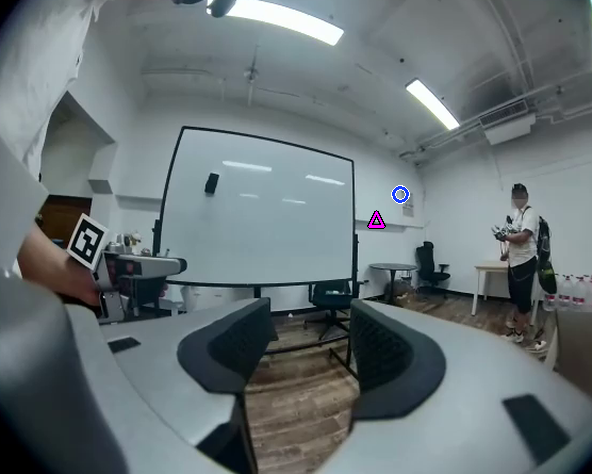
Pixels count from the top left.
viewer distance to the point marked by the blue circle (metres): 2.95
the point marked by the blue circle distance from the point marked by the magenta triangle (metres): 1.01
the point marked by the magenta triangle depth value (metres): 2.70
